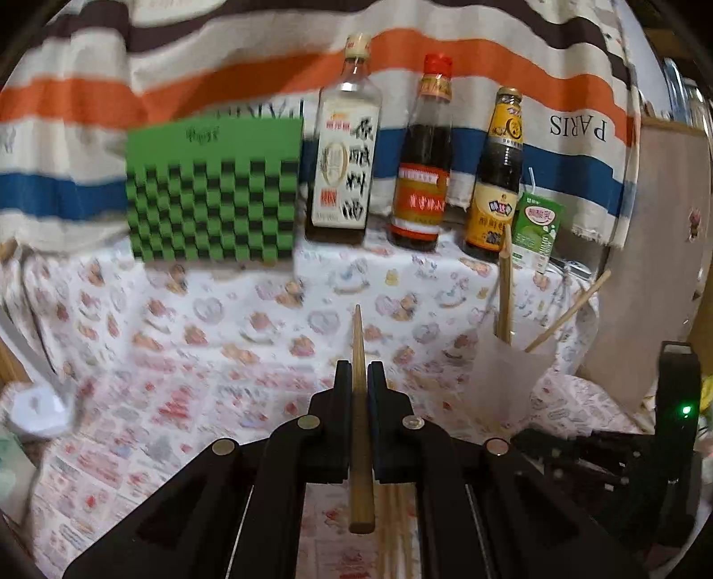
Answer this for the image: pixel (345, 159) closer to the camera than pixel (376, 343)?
Yes

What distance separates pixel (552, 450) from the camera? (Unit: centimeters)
13.3

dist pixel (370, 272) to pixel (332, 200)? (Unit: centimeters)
8.7

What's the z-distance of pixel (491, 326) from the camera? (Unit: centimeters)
27.0

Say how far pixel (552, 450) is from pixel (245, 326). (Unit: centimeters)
31.9

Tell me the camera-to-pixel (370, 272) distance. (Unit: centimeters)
29.2

